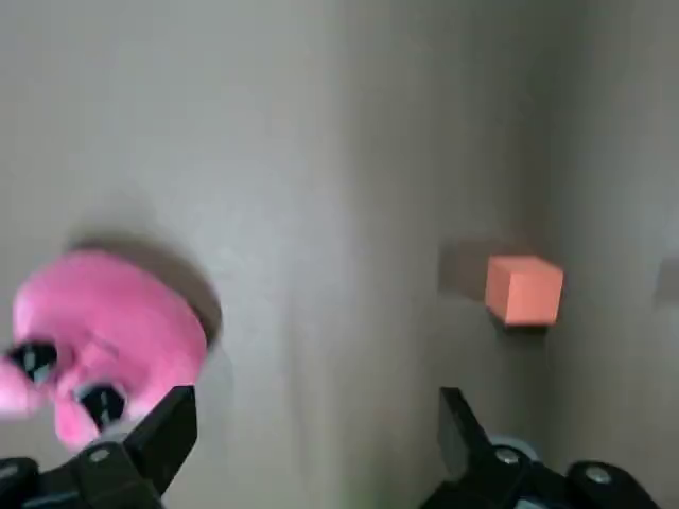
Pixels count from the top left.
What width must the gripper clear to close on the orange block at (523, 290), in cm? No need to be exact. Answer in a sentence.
The real-world width of the orange block at (523, 290) is close to 9 centimetres.

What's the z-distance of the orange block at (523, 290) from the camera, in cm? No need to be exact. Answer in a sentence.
From where the picture was taken, the orange block at (523, 290) is about 46 centimetres away.

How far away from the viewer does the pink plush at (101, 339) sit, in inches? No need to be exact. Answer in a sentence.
The pink plush at (101, 339) has a depth from the camera of 15 inches.

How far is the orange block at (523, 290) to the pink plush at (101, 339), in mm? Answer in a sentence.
The 3D distance between the orange block at (523, 290) and the pink plush at (101, 339) comes to 433 millimetres.

